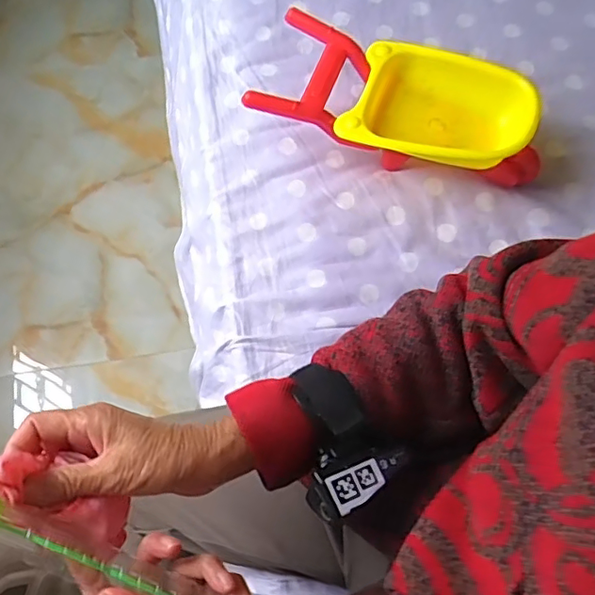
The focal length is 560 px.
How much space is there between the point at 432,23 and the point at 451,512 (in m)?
0.62

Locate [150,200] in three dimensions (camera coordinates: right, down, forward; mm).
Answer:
(-320, -208, 1201)

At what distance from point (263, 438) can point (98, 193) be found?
1.00 meters

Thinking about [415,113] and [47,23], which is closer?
[415,113]

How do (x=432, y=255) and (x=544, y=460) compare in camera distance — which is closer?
(x=544, y=460)

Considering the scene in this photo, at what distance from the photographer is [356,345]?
361 millimetres

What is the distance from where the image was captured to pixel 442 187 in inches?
24.99

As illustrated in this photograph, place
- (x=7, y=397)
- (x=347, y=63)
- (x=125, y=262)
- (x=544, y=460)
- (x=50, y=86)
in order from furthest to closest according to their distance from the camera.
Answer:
(x=50, y=86)
(x=125, y=262)
(x=7, y=397)
(x=347, y=63)
(x=544, y=460)

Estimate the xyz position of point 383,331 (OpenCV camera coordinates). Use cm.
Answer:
(5.5, 2.3, 36.5)

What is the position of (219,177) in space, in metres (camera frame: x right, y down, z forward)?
(-0.090, -0.135, 0.642)

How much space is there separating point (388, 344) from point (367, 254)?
0.25 m

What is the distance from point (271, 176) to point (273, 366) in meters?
0.22

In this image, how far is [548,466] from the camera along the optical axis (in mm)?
252

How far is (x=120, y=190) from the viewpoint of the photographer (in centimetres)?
119.9

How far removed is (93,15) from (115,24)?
3.38 inches

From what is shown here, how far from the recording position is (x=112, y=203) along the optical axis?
1.19 meters

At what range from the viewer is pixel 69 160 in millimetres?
1242

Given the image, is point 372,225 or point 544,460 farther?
point 372,225

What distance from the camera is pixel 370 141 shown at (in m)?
0.58

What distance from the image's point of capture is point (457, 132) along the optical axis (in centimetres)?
61.3

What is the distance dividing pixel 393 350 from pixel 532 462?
113 millimetres

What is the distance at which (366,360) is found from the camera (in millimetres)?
355

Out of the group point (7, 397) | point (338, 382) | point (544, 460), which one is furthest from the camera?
point (7, 397)
